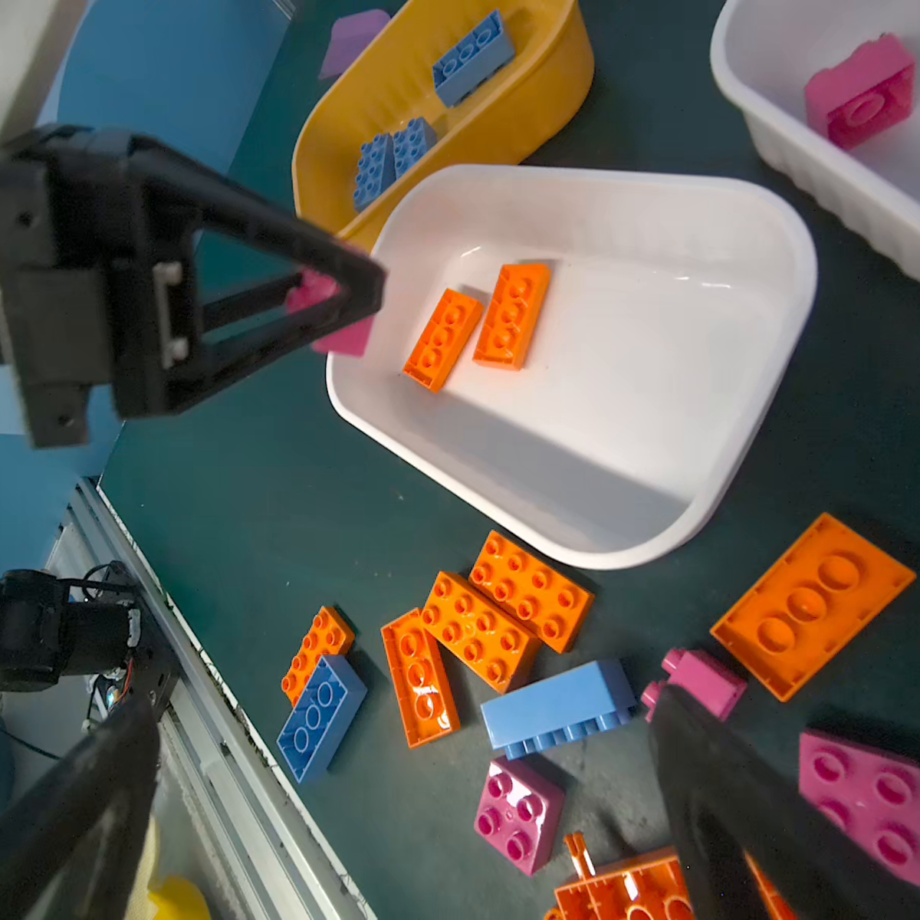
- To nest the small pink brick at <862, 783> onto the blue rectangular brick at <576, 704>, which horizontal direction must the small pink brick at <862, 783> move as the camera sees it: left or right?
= left
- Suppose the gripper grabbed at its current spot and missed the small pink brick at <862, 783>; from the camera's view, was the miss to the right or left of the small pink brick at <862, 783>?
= left
